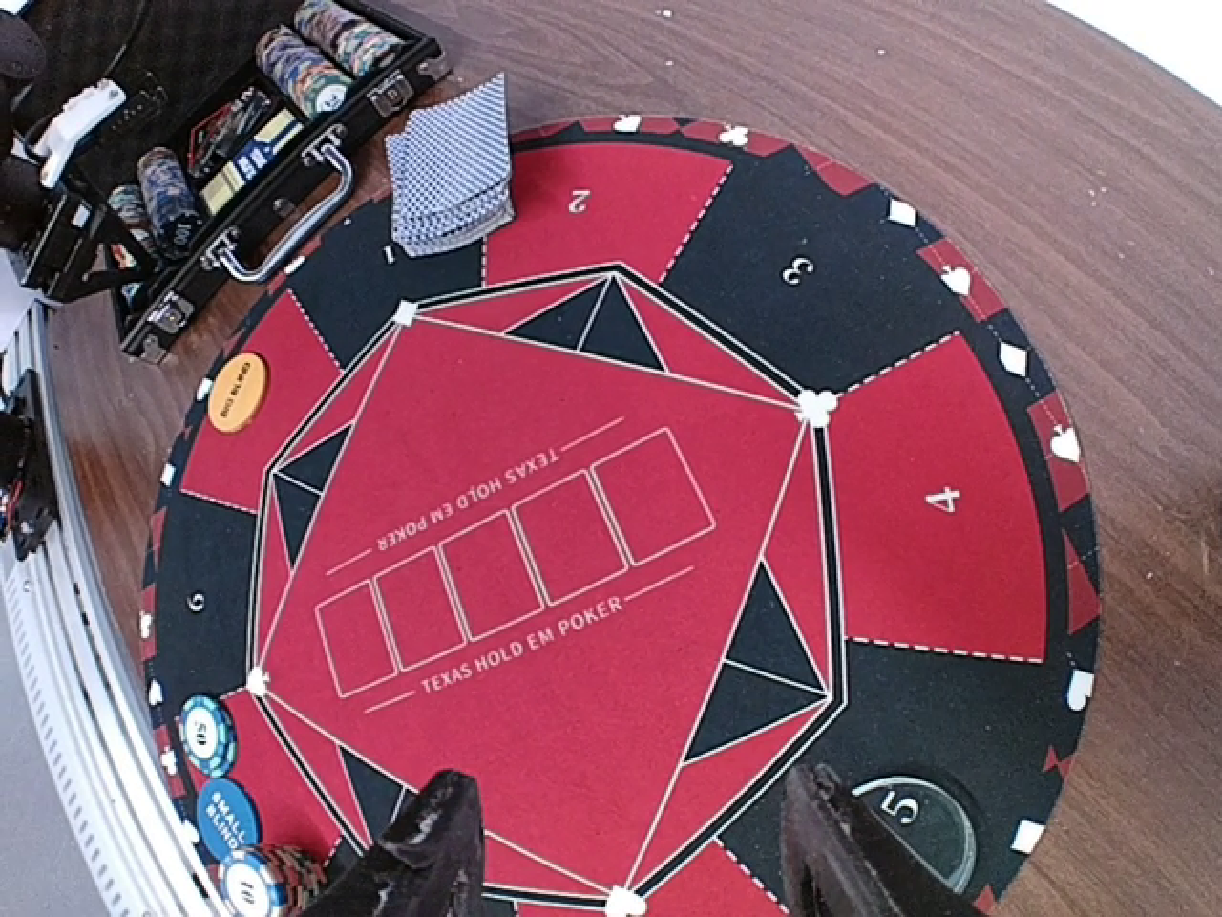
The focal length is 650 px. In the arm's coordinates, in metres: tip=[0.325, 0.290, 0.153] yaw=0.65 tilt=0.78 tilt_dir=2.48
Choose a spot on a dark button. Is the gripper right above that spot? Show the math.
Dark button: pixel (917, 828)
Going straight down, the gripper lands at: (724, 727)
Gap right in the picture ≈ 0.069 m
Gap up in the picture ≈ -0.043 m
Picture right, in the arm's axes = (cos(yaw), sin(yaw)) = (cos(0.65), sin(0.65)) = (0.796, 0.605)
Picture up, in the arm's axes = (-sin(yaw), cos(yaw)) = (-0.605, 0.796)
Move = gap right × picture right + gap up × picture up = 0.069 × (0.796, 0.605) + (-0.043) × (-0.605, 0.796) = (0.081, 0.008) m
Target = tip + move = (0.325, 0.290) + (0.081, 0.008) = (0.406, 0.298) m
Length of the move = √(0.081² + 0.008²) = 0.081 m
Lined up (within 0.02 m)? 0.081 ≥ 0.02, so no
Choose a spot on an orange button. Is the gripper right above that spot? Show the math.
Orange button: pixel (239, 392)
Going straight down, the gripper lands at: (724, 727)
Gap right in the picture ≈ -0.263 m
Gap up in the picture ≈ 0.167 m
Picture right, in the arm's axes = (cos(yaw), sin(yaw)) = (cos(0.65), sin(0.65)) = (0.796, 0.605)
Picture up, in the arm's axes = (-sin(yaw), cos(yaw)) = (-0.605, 0.796)
Move = gap right × picture right + gap up × picture up = -0.263 × (0.796, 0.605) + 0.167 × (-0.605, 0.796) = (-0.310, -0.026) m
Target = tip + move = (0.325, 0.290) + (-0.310, -0.026) = (0.015, 0.264) m
Length of the move = √((-0.310)² + (-0.026)²) = 0.311 m
Lined up (within 0.02 m)? 0.311 ≥ 0.02, so no
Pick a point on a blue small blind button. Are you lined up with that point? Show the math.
Blue small blind button: pixel (226, 816)
Going straight down, the gripper lands at: (724, 727)
Gap right in the picture ≈ -0.248 m
Gap up in the picture ≈ -0.067 m
Picture right, in the arm's axes = (cos(yaw), sin(yaw)) = (cos(0.65), sin(0.65)) = (0.796, 0.605)
Picture up, in the arm's axes = (-sin(yaw), cos(yaw)) = (-0.605, 0.796)
Move = gap right × picture right + gap up × picture up = -0.248 × (0.796, 0.605) + (-0.067) × (-0.605, 0.796) = (-0.157, -0.203) m
Target = tip + move = (0.325, 0.290) + (-0.157, -0.203) = (0.168, 0.087) m
Length of the move = √((-0.157)² + (-0.203)²) = 0.257 m
Lined up (within 0.02 m)? 0.257 ≥ 0.02, so no
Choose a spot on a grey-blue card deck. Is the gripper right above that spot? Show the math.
Grey-blue card deck: pixel (451, 167)
Going straight down, the gripper lands at: (724, 727)
Gap right in the picture ≈ -0.114 m
Gap up in the picture ≈ 0.258 m
Picture right, in the arm's axes = (cos(yaw), sin(yaw)) = (cos(0.65), sin(0.65)) = (0.796, 0.605)
Picture up, in the arm's axes = (-sin(yaw), cos(yaw)) = (-0.605, 0.796)
Move = gap right × picture right + gap up × picture up = -0.114 × (0.796, 0.605) + 0.258 × (-0.605, 0.796) = (-0.247, 0.136) m
Target = tip + move = (0.325, 0.290) + (-0.247, 0.136) = (0.078, 0.426) m
Length of the move = √((-0.247)² + 0.136²) = 0.282 m
Lined up (within 0.02 m)? 0.282 ≥ 0.02, so no
